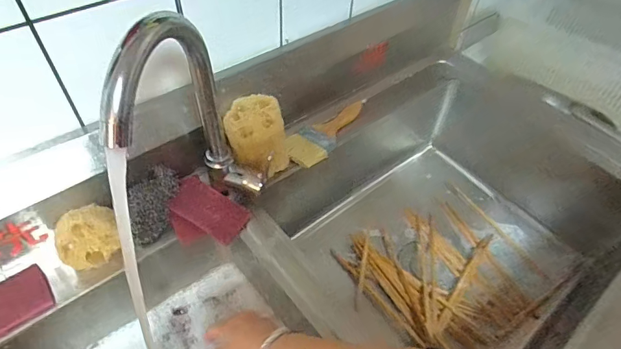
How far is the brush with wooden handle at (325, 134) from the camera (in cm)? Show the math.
Endpoints: (285, 144), (363, 105)
Actual size ~ 14.7 cm
Size in pixels = sqrt((363 - 285)**2 + (144 - 105)**2) = 87 px
Focal length ~ 400 px
Distance = focal length * actual size / size in pixels = 400 * 14.7 / 87 = 67.6 cm
